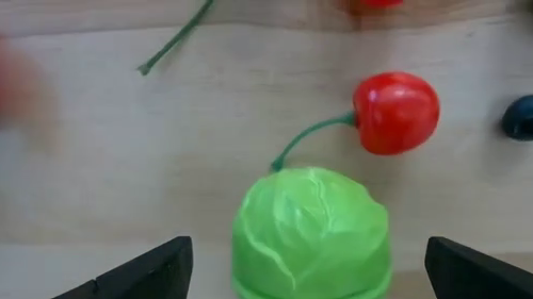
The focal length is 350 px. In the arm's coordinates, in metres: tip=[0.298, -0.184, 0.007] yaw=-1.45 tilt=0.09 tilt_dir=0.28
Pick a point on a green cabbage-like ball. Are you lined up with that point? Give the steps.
Green cabbage-like ball: at (309, 248)
Spot straight below the gripper: (318, 254)
Error right in the image ~ -0.004 m
Error up in the image ~ 0.010 m
Image right, in the arm's axes = (cos(yaw), sin(yaw)) = (cos(-1.45), sin(-1.45)) = (0.121, -0.993)
Image up, in the arm's axes = (-sin(yaw), cos(yaw)) = (0.993, 0.121)
Move = error right * image right + error up * image up = -0.004 * (0.121, -0.993) + 0.010 * (0.993, 0.121) = (0.009, 0.005) m
New position = tip + move = (0.298, -0.184) + (0.009, 0.005) = (0.307, -0.179) m
Length of the move = sqrt(0.009**2 + 0.005**2) = 0.010 m
Lined up (within 0.02 m)? 0.010 < 0.02, so yes
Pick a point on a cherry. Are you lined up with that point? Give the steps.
Cherry: at (397, 112)
Spot straight below the gripper: (318, 254)
Error right in the image ~ 0.021 m
Error up in the image ~ 0.044 m
Image right, in the arm's axes = (cos(yaw), sin(yaw)) = (cos(-1.45), sin(-1.45)) = (0.121, -0.993)
Image up, in the arm's axes = (-sin(yaw), cos(yaw)) = (0.993, 0.121)
Move = error right * image right + error up * image up = 0.021 * (0.121, -0.993) + 0.044 * (0.993, 0.121) = (0.046, -0.016) m
New position = tip + move = (0.298, -0.184) + (0.046, -0.016) = (0.344, -0.200) m
Length of the move = sqrt(0.046**2 + (-0.016)**2) = 0.049 m
Lined up (within 0.02 m)? 0.049 >= 0.02, so no
